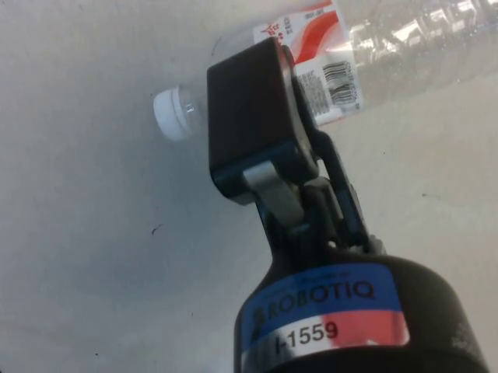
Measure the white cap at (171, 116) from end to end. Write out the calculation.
Real size ≈ 3.1 cm
Edge pixels: (164, 91), (178, 140)
Size in pixels = √((178 - 164)² + (140 - 91)²) = 51 px
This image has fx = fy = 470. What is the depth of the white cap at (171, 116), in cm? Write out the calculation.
Depth = focal length × real size / size in pixels = 470 × 3.1 / 51 = 28.6 cm
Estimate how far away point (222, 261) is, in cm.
43.2
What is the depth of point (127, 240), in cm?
41.1
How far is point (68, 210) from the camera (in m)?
0.39
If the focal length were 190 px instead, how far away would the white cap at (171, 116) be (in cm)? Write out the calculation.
Depth = focal length × real size / size in pixels = 190 × 3.1 / 51 = 11.5 cm
